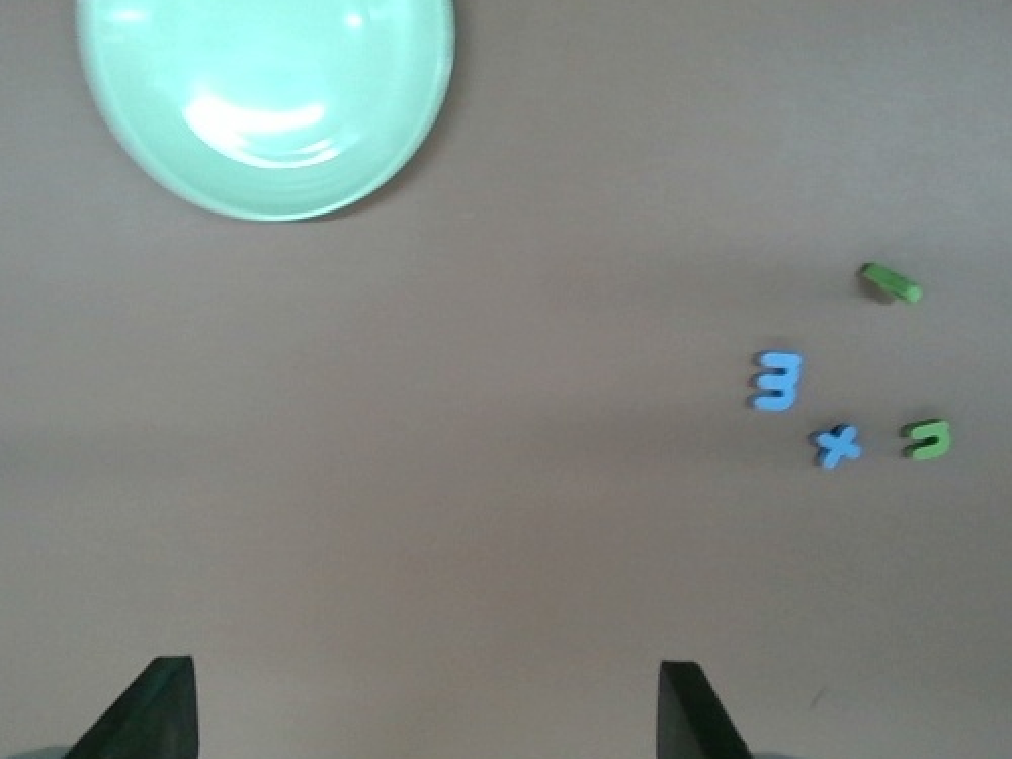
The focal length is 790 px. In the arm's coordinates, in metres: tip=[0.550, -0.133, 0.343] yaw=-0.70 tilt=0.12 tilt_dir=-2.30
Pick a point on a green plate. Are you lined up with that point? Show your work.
Green plate: at (270, 49)
Spot straight below the gripper: (461, 392)
Offset right in the image ≈ -0.103 m
Offset up in the image ≈ 0.205 m
Image right, in the arm's axes = (cos(yaw), sin(yaw)) = (cos(-0.70), sin(-0.70)) = (0.765, -0.644)
Image up, in the arm's axes = (-sin(yaw), cos(yaw)) = (0.644, 0.765)
Move = offset right × image right + offset up × image up = -0.103 × (0.765, -0.644) + 0.205 × (0.644, 0.765) = (0.053, 0.223) m
Target = tip + move = (0.550, -0.133) + (0.053, 0.223) = (0.603, 0.090) m
Length of the move = √(0.053² + 0.223²) = 0.229 m
Lined up (within 0.02 m)? 0.229 ≥ 0.02, so no
